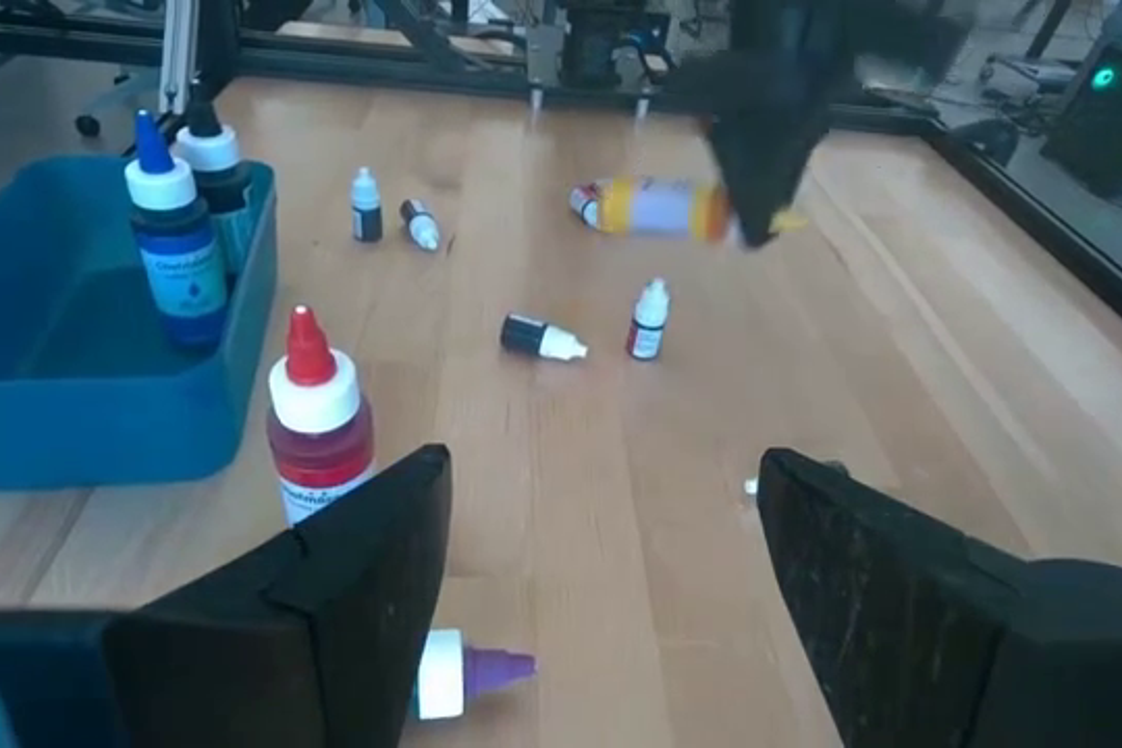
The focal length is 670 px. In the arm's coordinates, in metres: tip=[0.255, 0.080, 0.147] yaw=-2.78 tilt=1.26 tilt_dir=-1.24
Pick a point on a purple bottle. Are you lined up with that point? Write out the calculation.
Purple bottle: at (474, 670)
Spot straight below the gripper: below the picture
Offset right in the picture ≈ -0.024 m
Offset up in the picture ≈ 0.035 m
Picture right, in the arm's axes = (cos(yaw), sin(yaw)) = (cos(-2.78), sin(-2.78)) = (-0.935, -0.354)
Picture up, in the arm's axes = (-sin(yaw), cos(yaw)) = (0.354, -0.935)
Move = offset right × picture right + offset up × picture up = -0.024 × (-0.935, -0.354) + 0.035 × (0.354, -0.935) = (0.035, -0.024) m
New position = tip + move = (0.255, 0.080) + (0.035, -0.024) = (0.290, 0.056) m
Distance to move = √(0.035² + (-0.024)²) = 0.042 m
Lined up (within 0.02 m)? 0.042 ≥ 0.02, so no
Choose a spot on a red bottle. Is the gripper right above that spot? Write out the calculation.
Red bottle: at (314, 424)
Spot straight below the gripper: below the picture
Offset right in the picture ≈ -0.078 m
Offset up in the picture ≈ 0.080 m
Picture right, in the arm's axes = (cos(yaw), sin(yaw)) = (cos(-2.78), sin(-2.78)) = (-0.935, -0.354)
Picture up, in the arm's axes = (-sin(yaw), cos(yaw)) = (0.354, -0.935)
Move = offset right × picture right + offset up × picture up = -0.078 × (-0.935, -0.354) + 0.080 × (0.354, -0.935) = (0.101, -0.047) m
New position = tip + move = (0.255, 0.080) + (0.101, -0.047) = (0.356, 0.033) m
Distance to move = √(0.101² + (-0.047)²) = 0.111 m
Lined up (within 0.02 m)? 0.111 ≥ 0.02, so no
